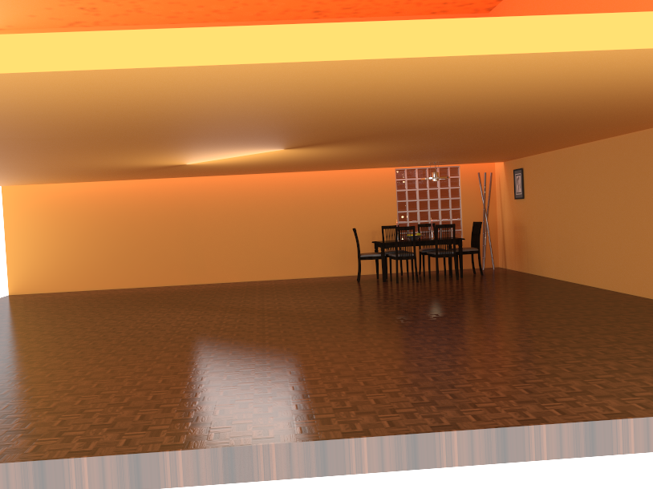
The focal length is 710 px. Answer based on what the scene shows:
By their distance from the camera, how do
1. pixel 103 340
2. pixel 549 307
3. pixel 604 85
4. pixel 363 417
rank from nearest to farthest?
pixel 363 417
pixel 604 85
pixel 103 340
pixel 549 307

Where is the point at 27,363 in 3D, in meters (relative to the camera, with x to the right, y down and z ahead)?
(-2.30, 0.92, 5.41)

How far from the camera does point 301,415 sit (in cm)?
366

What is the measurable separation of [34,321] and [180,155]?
2537 mm

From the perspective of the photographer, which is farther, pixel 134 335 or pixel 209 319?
pixel 209 319

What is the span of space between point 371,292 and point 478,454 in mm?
5761

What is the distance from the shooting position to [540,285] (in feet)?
29.4

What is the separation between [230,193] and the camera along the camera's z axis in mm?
11483

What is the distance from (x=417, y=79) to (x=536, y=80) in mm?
730

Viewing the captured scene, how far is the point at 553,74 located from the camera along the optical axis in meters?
3.86

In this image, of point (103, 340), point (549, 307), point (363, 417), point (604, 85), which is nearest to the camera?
point (363, 417)

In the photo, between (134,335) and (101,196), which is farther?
(101,196)

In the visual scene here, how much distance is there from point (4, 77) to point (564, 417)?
303cm

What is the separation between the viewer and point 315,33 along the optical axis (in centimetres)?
317

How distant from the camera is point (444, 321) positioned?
648cm

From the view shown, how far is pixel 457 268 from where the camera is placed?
10.6 m

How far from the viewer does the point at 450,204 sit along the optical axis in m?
11.8

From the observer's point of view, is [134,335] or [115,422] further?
[134,335]

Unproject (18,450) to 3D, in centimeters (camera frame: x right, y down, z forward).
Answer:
(-145, 96, 330)

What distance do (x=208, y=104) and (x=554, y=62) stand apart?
1.94m

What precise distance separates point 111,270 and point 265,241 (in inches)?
98.6

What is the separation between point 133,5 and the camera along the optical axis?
402 inches

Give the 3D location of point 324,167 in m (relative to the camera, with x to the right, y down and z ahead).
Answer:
(-0.03, -1.13, 10.51)
